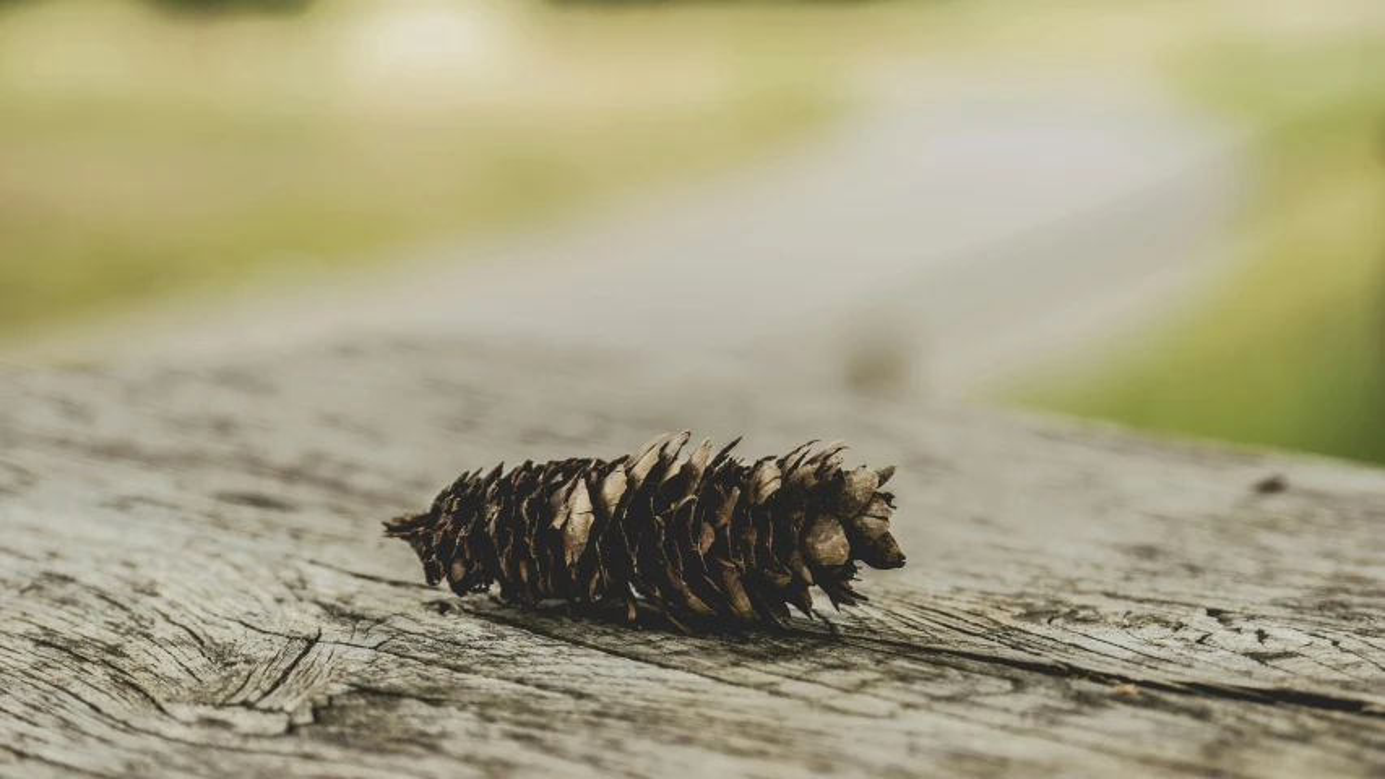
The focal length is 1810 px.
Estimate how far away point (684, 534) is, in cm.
26.1
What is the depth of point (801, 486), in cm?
26.0
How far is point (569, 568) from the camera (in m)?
0.26
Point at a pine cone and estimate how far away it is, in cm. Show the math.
Position in the image: (663, 529)
Opposite edges: (390, 534), (887, 529)
Size in the image = sqrt((887 - 390)^2 + (534 - 529)^2) = 497 px
Actual size: about 7.2 cm
Depth = focal length * actual size / size in the image = 1810 * 7.2 / 497 = 26.2 cm
